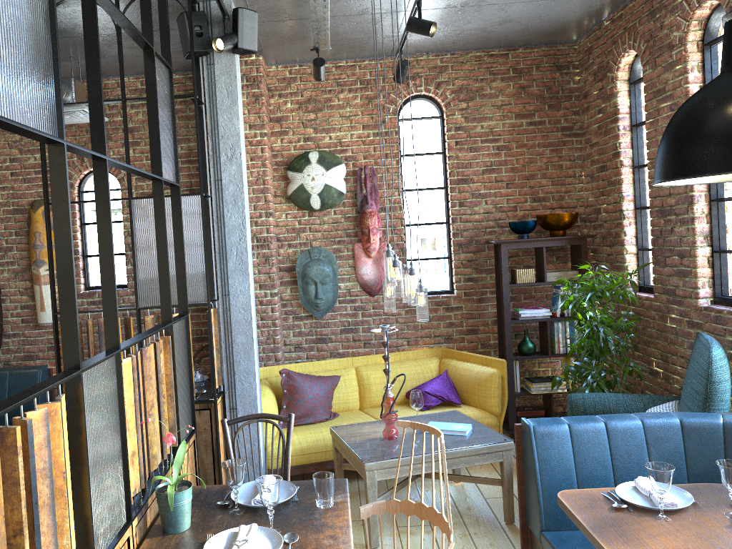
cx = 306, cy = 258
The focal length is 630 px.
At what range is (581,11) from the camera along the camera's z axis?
4.63 meters

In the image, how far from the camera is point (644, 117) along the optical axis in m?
4.61

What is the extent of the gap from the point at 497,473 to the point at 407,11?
335cm

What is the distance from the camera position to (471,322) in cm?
550

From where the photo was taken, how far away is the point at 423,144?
221 inches

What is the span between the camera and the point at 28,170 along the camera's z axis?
18.4 feet

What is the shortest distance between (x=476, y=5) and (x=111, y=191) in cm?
343

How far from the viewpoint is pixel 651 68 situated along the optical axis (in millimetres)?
4204

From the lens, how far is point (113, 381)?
2.13 m

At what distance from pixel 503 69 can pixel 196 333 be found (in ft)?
11.5

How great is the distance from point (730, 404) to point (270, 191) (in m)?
3.44

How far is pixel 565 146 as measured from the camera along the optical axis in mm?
5434

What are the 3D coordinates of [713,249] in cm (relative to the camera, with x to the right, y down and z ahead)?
(247, -5, 382)

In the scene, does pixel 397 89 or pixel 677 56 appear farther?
pixel 397 89

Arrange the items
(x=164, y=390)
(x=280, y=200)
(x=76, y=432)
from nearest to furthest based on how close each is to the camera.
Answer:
(x=76, y=432) → (x=164, y=390) → (x=280, y=200)

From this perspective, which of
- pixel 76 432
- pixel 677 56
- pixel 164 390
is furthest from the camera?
pixel 677 56

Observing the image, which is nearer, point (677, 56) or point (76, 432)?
point (76, 432)

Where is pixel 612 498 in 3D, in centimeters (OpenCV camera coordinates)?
(122, 95, 250)

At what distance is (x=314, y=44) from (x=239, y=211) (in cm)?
145

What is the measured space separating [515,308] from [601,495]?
10.0 ft

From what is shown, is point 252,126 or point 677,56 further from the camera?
point 252,126

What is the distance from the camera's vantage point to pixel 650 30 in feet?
13.8

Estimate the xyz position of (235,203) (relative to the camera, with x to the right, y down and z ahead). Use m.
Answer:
(-0.45, -0.35, 4.03)
